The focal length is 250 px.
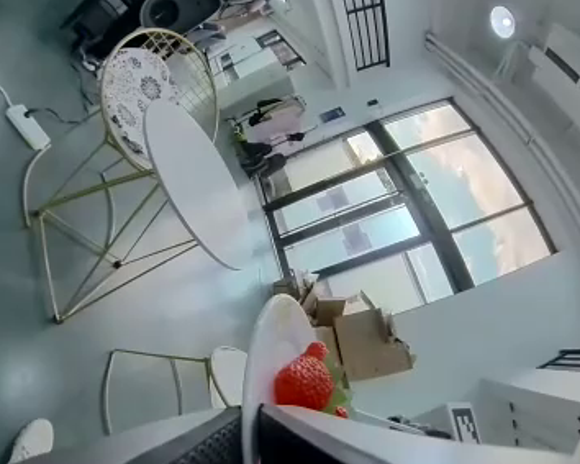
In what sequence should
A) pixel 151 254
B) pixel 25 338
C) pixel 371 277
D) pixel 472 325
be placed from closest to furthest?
pixel 25 338 → pixel 151 254 → pixel 472 325 → pixel 371 277

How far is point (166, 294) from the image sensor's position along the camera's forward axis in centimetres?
125.9

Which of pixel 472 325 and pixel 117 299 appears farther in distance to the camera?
pixel 472 325

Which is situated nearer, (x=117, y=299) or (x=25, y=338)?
(x=25, y=338)

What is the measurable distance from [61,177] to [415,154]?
5175 millimetres

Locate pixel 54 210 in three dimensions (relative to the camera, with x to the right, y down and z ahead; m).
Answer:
(-0.925, -0.137, 0.749)

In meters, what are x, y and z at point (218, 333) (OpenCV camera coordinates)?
(-0.514, 0.734, 1.643)

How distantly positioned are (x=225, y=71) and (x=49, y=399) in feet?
27.473

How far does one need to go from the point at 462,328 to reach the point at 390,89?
4756mm

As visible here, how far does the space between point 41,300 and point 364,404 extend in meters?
3.530

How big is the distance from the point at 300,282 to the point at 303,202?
1.900m

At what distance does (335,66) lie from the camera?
4992mm

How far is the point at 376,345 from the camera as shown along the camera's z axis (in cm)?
265.4

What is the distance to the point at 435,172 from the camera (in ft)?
14.289

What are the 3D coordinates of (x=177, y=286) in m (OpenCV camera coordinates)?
(-0.694, 0.320, 1.405)

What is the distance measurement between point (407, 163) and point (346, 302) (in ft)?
9.726

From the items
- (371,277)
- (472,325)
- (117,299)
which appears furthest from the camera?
(371,277)

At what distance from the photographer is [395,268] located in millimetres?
3874

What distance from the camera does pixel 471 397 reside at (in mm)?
2484

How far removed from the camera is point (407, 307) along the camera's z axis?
359.2 centimetres

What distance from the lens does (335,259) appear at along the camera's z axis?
4171 mm

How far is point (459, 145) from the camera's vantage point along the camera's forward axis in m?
4.492

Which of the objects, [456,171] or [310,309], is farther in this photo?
[456,171]
